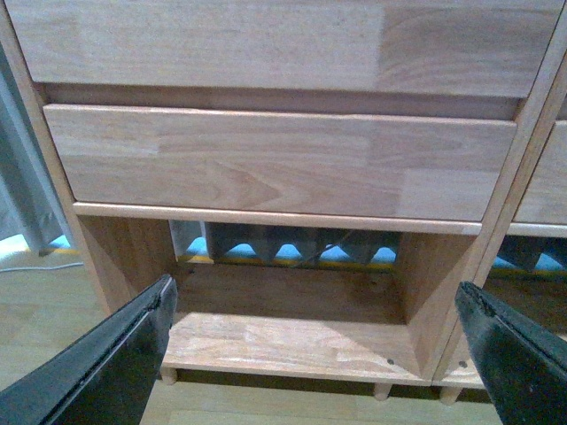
farther-by the spot at pixel x=205, y=296 vs the spot at pixel x=336, y=167 (cm) ... 40.0
distance from the spot at pixel x=387, y=204 to the spot at pixel x=146, y=57 (cm) ... 32.7
the spot at pixel x=337, y=222 vs the spot at pixel x=31, y=197 closest ... spot at pixel x=337, y=222
the spot at pixel x=146, y=57 depth (from camera) (cm) ... 37.7
camera depth of the spot at pixel x=303, y=190 (cm) ... 44.6
